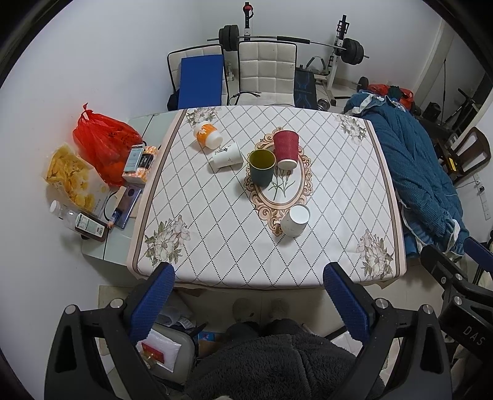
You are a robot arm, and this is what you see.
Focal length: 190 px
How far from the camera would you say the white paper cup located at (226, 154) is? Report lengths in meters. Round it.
0.55m

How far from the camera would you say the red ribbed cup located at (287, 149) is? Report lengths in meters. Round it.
0.54m

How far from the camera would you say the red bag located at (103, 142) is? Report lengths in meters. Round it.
0.49m

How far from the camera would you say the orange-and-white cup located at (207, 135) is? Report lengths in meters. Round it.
0.58m

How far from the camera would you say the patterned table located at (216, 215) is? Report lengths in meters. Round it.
0.54m

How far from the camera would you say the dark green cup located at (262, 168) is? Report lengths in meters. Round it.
0.52m

